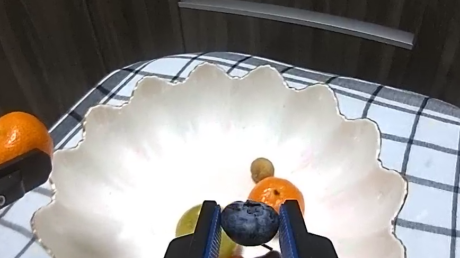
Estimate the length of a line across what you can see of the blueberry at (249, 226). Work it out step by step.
True size ≈ 1.7 cm
Edge pixels: (249, 200), (249, 246)
Size in the image = 246 - 200 = 46 px
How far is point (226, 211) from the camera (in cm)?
11.3
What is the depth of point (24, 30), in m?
0.729
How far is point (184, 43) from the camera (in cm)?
88.2
